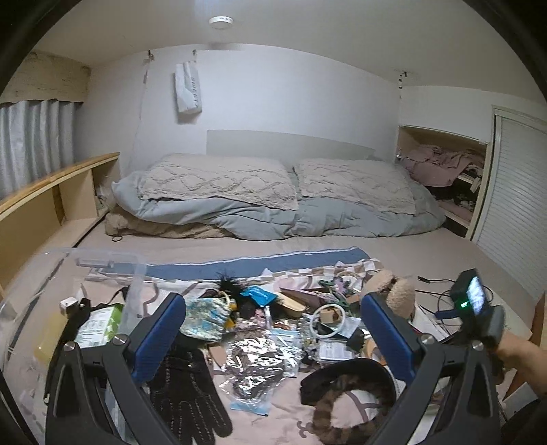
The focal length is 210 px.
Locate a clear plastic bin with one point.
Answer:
(44, 298)

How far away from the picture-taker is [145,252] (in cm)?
64.9

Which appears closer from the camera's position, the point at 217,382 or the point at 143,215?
the point at 217,382

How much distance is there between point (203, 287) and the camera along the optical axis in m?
0.490

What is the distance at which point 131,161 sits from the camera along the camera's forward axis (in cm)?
94.7

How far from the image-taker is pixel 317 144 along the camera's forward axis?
1150mm

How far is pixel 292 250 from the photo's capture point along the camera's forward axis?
2.434 feet

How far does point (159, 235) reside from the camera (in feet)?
2.441

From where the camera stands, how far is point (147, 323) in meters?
0.079

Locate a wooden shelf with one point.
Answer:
[52, 191]

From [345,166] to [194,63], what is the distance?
0.961 meters

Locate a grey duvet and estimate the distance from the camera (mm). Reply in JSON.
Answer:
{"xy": [268, 221], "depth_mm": 803}

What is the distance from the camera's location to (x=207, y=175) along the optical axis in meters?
0.801

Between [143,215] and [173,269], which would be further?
[143,215]

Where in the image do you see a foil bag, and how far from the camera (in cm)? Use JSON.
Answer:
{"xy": [259, 366], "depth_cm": 32.0}

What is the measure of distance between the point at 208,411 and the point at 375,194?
3.351ft

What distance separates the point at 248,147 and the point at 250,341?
0.990 meters

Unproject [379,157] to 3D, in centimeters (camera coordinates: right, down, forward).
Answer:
(76.8, -54.9, 126.8)

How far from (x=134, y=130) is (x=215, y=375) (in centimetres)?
118.5

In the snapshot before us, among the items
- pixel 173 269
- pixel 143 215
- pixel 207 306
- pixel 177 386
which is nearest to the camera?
pixel 177 386

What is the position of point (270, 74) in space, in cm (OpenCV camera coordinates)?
(0.4, -87.4, 89.9)

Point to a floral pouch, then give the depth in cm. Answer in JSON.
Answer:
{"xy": [203, 316], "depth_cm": 37.5}
